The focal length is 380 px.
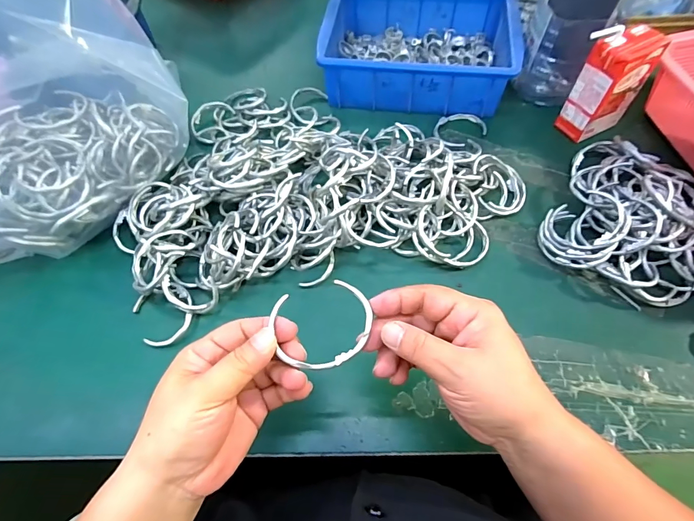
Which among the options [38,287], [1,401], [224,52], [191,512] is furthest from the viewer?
[224,52]

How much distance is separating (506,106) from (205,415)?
50.4cm

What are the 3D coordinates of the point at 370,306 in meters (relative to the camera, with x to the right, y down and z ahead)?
(0.016, 0.031, 0.255)

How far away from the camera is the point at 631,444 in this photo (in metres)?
0.308

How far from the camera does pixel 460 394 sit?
0.706 feet

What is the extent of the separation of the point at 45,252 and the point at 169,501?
0.325 m

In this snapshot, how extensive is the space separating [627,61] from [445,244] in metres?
0.252

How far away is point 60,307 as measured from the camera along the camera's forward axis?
39.2 cm

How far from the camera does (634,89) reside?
42.9 cm

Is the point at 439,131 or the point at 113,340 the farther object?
the point at 439,131

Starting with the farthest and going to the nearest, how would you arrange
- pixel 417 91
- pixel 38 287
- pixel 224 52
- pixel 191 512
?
pixel 224 52 → pixel 417 91 → pixel 38 287 → pixel 191 512

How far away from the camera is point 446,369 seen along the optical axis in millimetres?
218

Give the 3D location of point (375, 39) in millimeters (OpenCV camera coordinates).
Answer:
(43, -329, 569)

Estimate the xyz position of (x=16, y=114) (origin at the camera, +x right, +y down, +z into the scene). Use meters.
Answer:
(-0.332, -0.147, 0.383)

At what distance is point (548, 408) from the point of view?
218mm

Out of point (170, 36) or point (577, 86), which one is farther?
point (170, 36)

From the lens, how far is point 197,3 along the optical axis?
2.151 feet

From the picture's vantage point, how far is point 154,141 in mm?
419

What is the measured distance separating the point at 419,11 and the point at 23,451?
0.668 metres

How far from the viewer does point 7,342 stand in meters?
0.372

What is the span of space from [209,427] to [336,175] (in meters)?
0.251

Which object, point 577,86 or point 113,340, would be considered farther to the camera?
point 577,86

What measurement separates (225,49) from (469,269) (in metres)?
0.509
